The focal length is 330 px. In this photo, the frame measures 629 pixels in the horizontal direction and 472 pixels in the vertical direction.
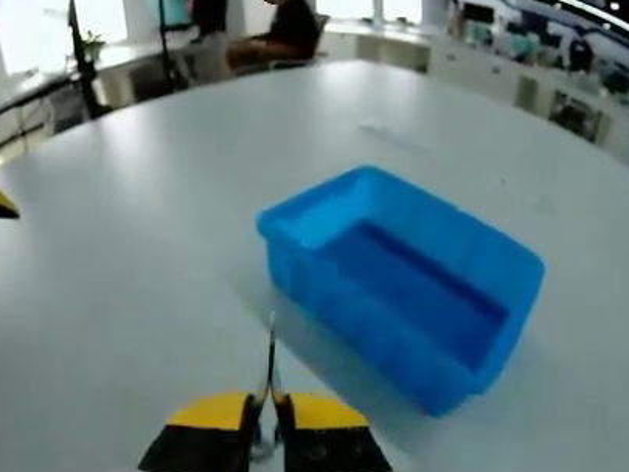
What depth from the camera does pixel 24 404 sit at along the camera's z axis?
0.428 ft

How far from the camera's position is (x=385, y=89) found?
0.726 m

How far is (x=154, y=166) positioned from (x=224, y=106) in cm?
26.0

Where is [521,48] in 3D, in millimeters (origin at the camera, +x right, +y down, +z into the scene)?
(3196, -2687, 3583)

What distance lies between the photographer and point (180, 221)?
0.294 metres

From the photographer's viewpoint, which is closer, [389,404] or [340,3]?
[389,404]

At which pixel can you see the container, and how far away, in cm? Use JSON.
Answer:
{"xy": [410, 277], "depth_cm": 24.9}

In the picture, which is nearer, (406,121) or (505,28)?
(406,121)

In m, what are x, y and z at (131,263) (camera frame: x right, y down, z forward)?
(-0.153, 0.024, 0.245)

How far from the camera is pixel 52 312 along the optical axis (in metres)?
0.193

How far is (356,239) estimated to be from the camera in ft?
0.919

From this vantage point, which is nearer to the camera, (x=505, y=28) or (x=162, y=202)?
(x=162, y=202)

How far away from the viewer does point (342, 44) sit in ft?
9.264

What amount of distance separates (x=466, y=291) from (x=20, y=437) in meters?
0.334

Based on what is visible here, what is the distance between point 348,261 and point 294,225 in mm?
56

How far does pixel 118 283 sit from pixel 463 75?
261.5 centimetres

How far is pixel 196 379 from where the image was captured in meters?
0.174

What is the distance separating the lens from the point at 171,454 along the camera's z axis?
0.190 ft
